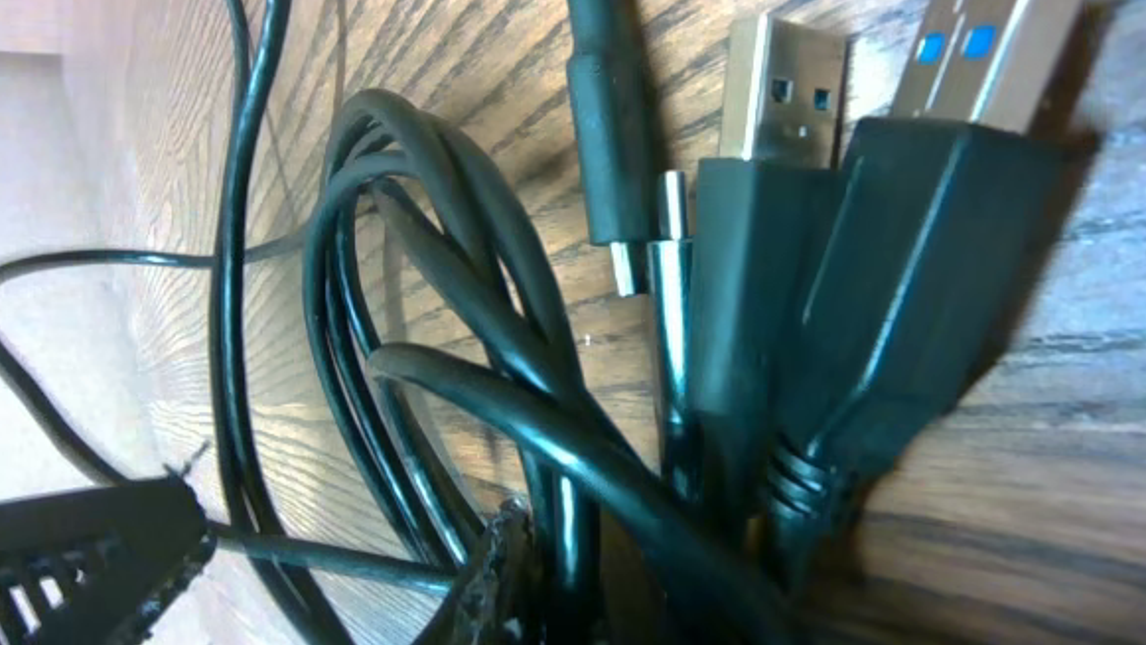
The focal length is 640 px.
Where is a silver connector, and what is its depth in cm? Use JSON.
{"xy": [1004, 2], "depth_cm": 5.0}
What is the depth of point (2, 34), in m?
0.598
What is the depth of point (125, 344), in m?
0.737
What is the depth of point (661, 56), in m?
0.081
